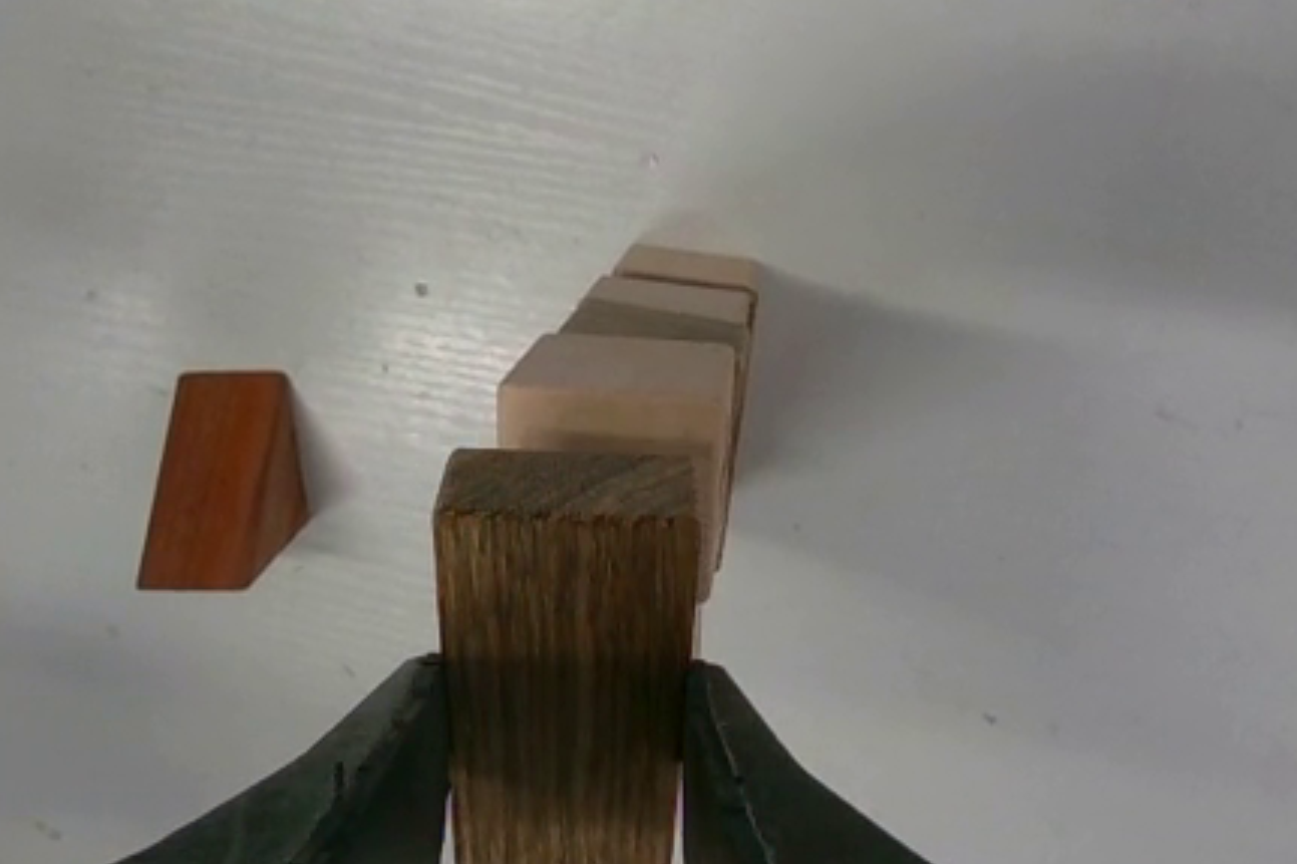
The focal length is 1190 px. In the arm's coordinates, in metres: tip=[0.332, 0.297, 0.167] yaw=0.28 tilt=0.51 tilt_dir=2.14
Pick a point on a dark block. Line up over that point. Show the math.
Dark block: at (567, 618)
Going straight down, the gripper lands at: (565, 691)
Gap right in the image ≈ 0.001 m
Gap up in the image ≈ 0.012 m
Image right, in the arm's axes = (cos(yaw), sin(yaw)) = (cos(0.28), sin(0.28)) = (0.961, 0.276)
Image up, in the arm's axes = (-sin(yaw), cos(yaw)) = (-0.276, 0.961)
Move = gap right × image right + gap up × image up = 0.001 × (0.961, 0.276) + 0.012 × (-0.276, 0.961) = (-0.002, 0.012) m
Goal = tip + move = (0.332, 0.297) + (-0.002, 0.012) = (0.330, 0.309) m
Length of the move = √((-0.002)² + 0.012²) = 0.012 m
Lined up to begin with (within 0.02 m)? 0.012 < 0.02, so yes
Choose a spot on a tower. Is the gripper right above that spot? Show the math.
Tower: at (633, 401)
Going straight down, the gripper lands at: (565, 691)
Gap right in the image ≈ 0.005 m
Gap up in the image ≈ 0.033 m
Image right, in the arm's axes = (cos(yaw), sin(yaw)) = (cos(0.28), sin(0.28)) = (0.961, 0.276)
Image up, in the arm's axes = (-sin(yaw), cos(yaw)) = (-0.276, 0.961)
Move = gap right × image right + gap up × image up = 0.005 × (0.961, 0.276) + 0.033 × (-0.276, 0.961) = (-0.004, 0.033) m
Goal = tip + move = (0.332, 0.297) + (-0.004, 0.033) = (0.328, 0.330) m
Length of the move = √((-0.004)² + 0.033²) = 0.033 m
Lined up (within 0.02 m)? 0.033 ≥ 0.02, so no
